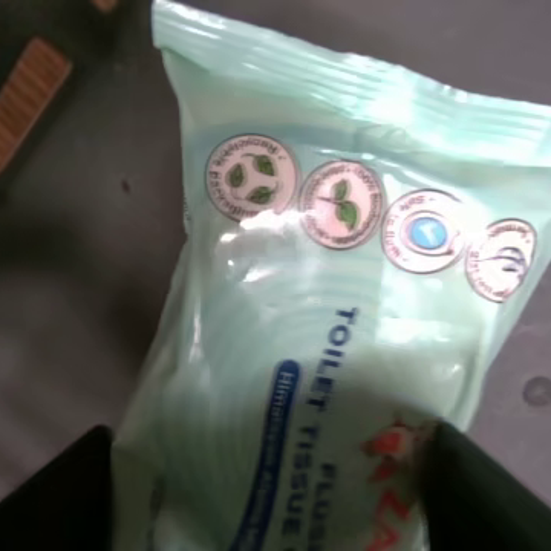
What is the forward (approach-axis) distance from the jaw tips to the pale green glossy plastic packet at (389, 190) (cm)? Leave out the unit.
0.7
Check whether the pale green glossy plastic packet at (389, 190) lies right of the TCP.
Yep.
